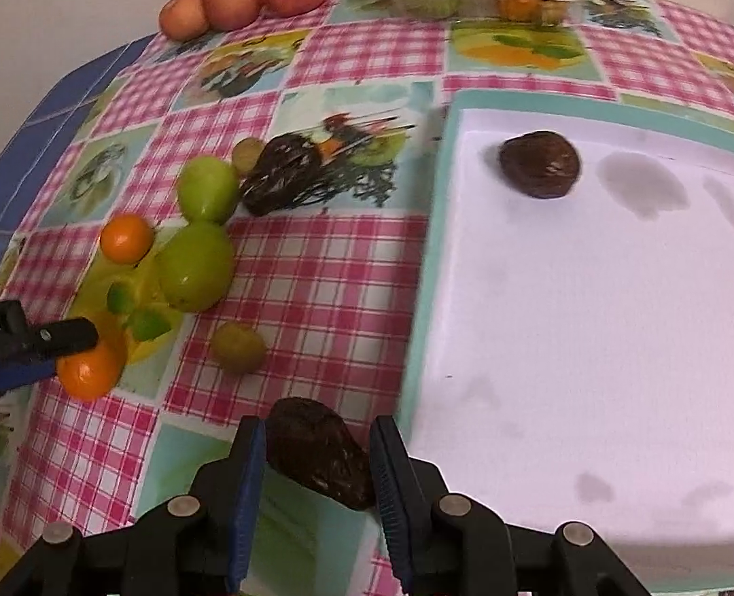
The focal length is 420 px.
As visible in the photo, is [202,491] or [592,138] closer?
[202,491]

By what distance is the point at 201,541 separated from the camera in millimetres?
64

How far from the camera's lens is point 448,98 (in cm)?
24.0

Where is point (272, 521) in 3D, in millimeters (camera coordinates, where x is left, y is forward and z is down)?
(37, 150, 92)

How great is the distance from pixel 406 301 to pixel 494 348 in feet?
0.15

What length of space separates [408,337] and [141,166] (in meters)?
0.26

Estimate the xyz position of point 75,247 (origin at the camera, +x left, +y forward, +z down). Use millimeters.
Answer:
(222, 263, -43)

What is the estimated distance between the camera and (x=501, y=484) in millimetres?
140

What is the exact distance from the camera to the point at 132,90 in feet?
1.20

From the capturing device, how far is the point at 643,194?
182mm

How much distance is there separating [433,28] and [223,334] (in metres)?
0.29

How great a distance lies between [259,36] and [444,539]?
1.434 feet

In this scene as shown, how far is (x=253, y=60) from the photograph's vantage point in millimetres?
318

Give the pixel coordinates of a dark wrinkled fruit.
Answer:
(322,452)

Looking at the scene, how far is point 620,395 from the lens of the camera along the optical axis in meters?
0.14

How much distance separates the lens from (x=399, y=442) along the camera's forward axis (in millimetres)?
99

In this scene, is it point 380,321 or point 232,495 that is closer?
point 232,495

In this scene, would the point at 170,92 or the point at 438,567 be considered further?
the point at 170,92
